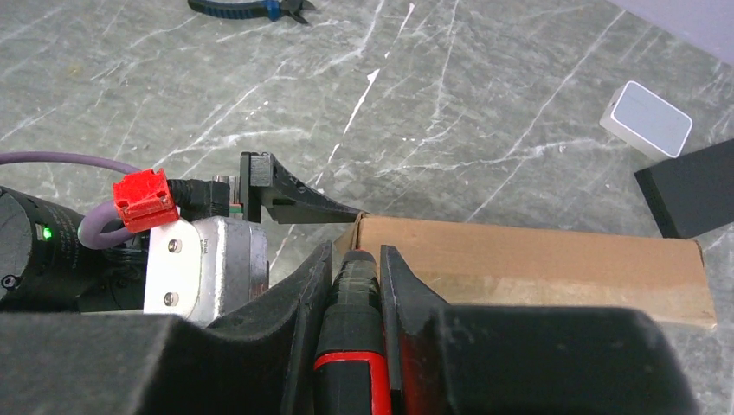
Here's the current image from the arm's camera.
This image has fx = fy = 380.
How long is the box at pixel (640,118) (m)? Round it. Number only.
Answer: 0.11
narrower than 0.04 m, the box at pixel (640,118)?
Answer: no
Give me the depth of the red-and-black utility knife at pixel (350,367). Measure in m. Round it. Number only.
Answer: 0.09
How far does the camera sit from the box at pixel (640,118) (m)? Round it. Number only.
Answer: 0.49
